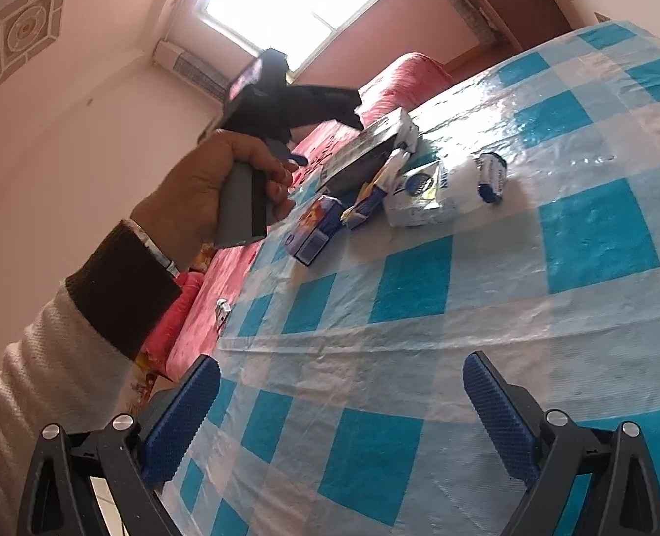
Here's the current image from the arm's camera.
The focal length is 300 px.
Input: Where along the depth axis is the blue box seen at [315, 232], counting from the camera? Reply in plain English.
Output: About 301 mm.
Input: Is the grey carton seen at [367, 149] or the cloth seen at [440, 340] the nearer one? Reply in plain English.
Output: Looks like the cloth.
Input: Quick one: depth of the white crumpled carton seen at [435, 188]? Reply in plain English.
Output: 187 mm, roughly.
